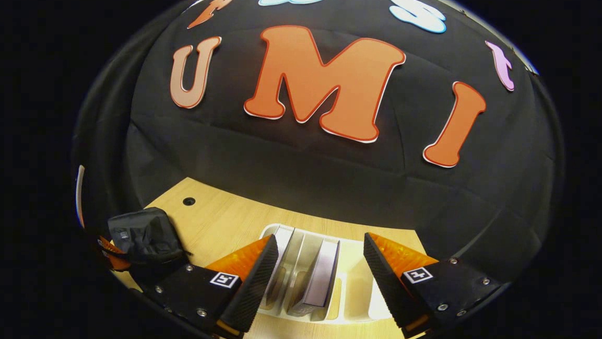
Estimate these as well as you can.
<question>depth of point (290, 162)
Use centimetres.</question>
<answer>49.6 cm.</answer>
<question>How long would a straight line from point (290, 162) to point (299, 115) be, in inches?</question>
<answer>6.5 in.</answer>
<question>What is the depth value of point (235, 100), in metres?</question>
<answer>0.413 m.</answer>
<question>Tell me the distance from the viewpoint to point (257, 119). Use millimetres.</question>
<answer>435 mm.</answer>
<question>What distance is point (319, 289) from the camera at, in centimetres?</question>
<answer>16.3 cm.</answer>
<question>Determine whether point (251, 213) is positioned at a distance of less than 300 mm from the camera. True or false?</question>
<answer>False.</answer>
